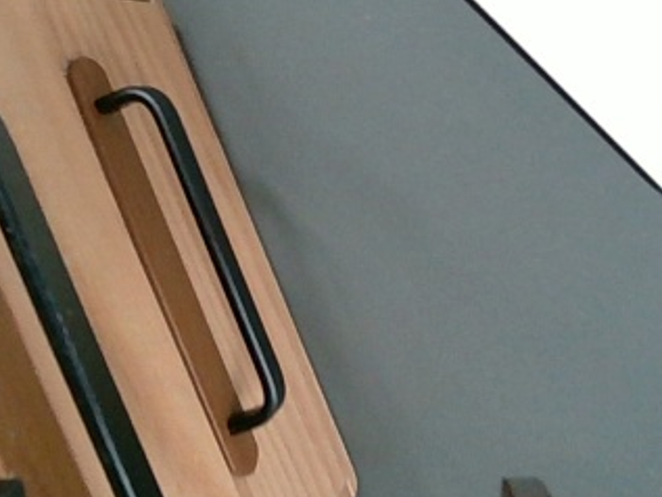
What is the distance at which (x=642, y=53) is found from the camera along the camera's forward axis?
418mm

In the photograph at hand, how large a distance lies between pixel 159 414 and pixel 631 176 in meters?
0.280

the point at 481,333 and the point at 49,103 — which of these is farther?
the point at 481,333

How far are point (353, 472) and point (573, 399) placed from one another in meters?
0.144

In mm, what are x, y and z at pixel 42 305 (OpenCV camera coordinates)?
(-79, 16, 218)

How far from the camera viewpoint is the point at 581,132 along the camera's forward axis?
1.438ft

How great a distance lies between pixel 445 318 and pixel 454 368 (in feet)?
0.104

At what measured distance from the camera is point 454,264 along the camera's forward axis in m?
0.473

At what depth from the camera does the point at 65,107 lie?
33.0cm

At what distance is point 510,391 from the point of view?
0.482m

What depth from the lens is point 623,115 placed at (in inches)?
16.79

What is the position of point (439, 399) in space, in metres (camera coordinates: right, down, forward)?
(0.065, 0.092, 0.495)

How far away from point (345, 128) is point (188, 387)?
19.5 centimetres

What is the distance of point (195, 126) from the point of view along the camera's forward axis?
45.8 cm

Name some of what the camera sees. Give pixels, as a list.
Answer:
- black wire handle (67, 337)

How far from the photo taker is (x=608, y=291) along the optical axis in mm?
454

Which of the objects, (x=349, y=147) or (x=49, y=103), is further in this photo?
(x=349, y=147)

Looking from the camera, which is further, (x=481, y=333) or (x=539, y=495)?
(x=481, y=333)
